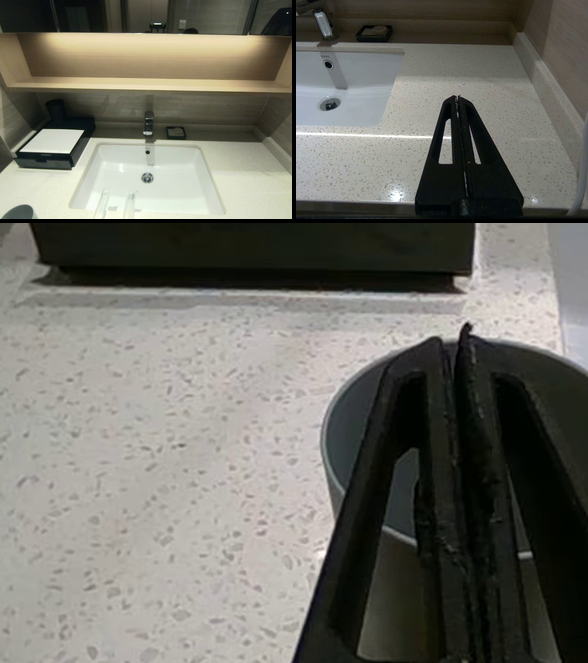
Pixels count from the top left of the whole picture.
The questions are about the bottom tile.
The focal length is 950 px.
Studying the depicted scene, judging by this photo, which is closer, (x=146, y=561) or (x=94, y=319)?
(x=146, y=561)

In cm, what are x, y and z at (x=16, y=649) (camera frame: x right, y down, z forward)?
(-9.2, 6.9, 32.7)

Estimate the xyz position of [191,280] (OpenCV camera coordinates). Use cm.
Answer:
(-5.0, -8.2, 47.8)

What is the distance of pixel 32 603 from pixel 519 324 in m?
0.25

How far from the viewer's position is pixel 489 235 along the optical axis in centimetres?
49.4

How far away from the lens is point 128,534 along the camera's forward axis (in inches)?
14.19

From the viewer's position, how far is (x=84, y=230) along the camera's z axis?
45.9cm

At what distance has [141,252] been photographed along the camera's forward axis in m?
0.46

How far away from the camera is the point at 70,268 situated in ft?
1.63

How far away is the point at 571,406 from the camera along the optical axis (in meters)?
0.23

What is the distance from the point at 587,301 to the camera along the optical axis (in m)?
0.62

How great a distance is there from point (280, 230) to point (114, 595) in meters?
0.19

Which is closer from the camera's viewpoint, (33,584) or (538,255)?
(33,584)

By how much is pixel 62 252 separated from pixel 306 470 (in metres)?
0.18

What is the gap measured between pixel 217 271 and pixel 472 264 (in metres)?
0.13

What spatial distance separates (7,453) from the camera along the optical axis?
399 millimetres

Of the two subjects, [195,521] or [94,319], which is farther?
[94,319]
